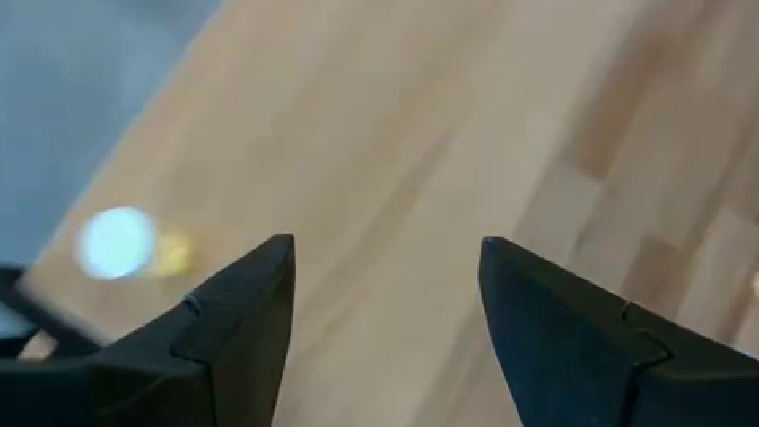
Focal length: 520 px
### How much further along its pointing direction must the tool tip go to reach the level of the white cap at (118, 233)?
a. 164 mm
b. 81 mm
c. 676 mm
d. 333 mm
b

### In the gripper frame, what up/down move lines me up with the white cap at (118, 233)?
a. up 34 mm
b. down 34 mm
b

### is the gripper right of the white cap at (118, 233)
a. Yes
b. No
a

